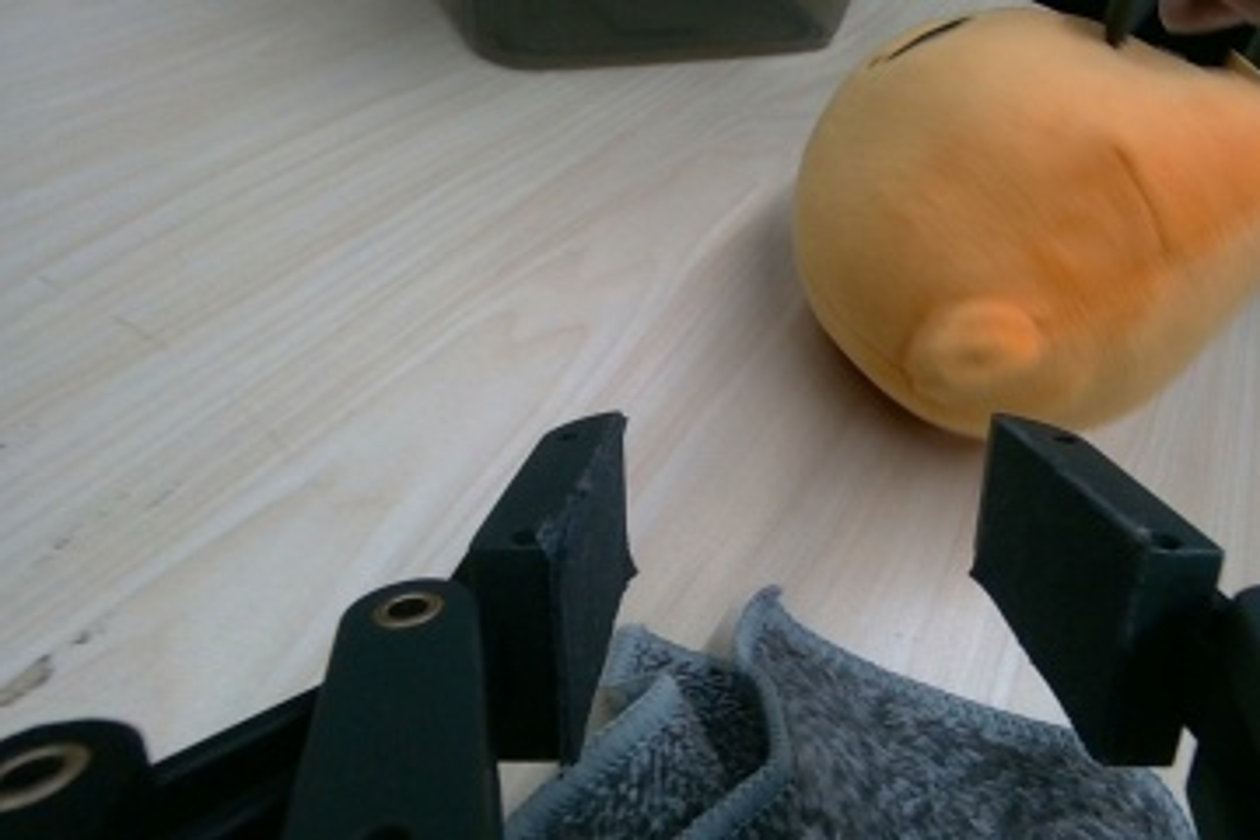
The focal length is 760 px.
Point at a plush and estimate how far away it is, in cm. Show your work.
Position in the image: (1048, 211)
Opposite edges: (866, 376), (1180, 61)
Apparent size = √((1180 − 866)² + (376 − 61)²) = 445 px
Real size ≈ 11.2 cm
Depth = focal length × real size / apparent size = 760 × 11.2 / 445 = 19.1 cm
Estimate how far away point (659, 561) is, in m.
0.195
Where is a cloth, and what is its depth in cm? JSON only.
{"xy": [855, 764], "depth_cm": 15.6}
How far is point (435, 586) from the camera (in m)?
0.068
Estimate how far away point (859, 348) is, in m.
0.209
